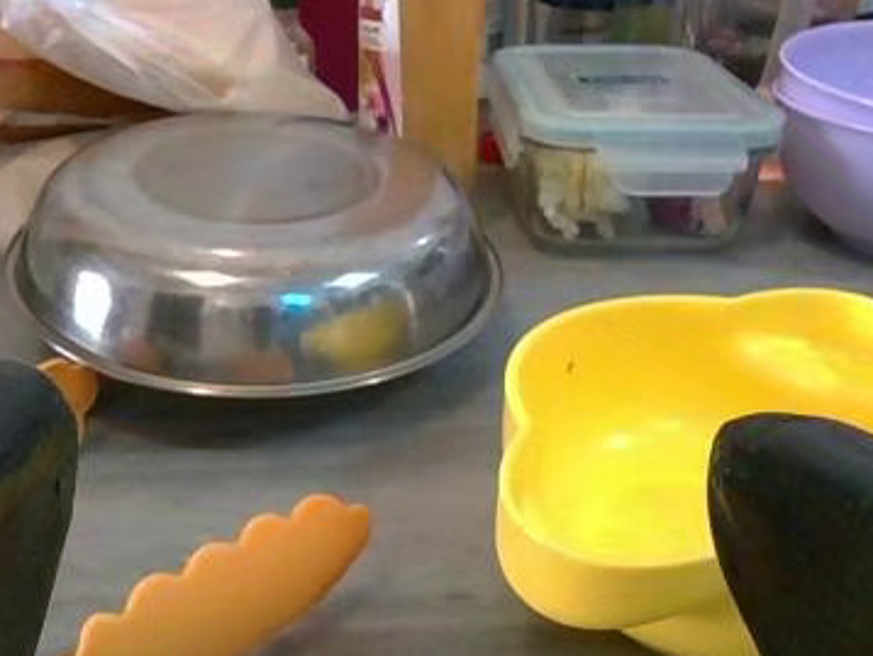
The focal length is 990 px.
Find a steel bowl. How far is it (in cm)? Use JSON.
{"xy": [208, 254], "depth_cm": 30.3}
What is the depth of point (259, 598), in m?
0.217
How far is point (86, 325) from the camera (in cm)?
30.6
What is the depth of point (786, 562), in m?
0.086
